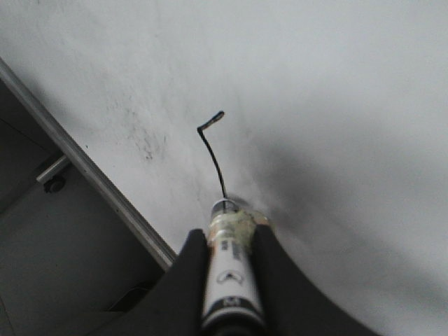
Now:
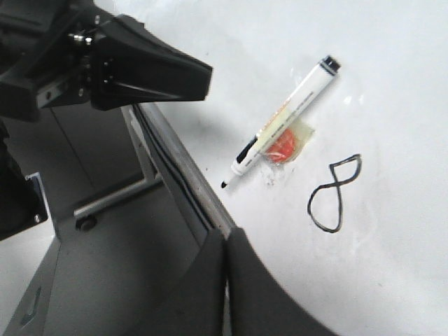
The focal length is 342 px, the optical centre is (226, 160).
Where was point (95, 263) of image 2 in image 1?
[76, 221]
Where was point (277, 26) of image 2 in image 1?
out of view
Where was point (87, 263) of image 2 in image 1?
[68, 223]
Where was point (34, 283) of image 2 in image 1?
out of view
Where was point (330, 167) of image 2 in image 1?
[199, 130]
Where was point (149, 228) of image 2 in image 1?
hidden
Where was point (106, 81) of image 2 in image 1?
out of view
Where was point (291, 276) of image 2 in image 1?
hidden
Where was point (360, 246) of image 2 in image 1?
hidden
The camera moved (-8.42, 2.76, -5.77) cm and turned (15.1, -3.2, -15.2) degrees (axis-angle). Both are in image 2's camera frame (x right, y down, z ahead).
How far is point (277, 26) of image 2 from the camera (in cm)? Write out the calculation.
Same point in image 1: out of view, so can't triangulate
Estimated depth: about 30.2 cm
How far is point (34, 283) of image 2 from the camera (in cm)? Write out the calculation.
Same point in image 1: out of view, so can't triangulate
Estimated depth: about 43.5 cm
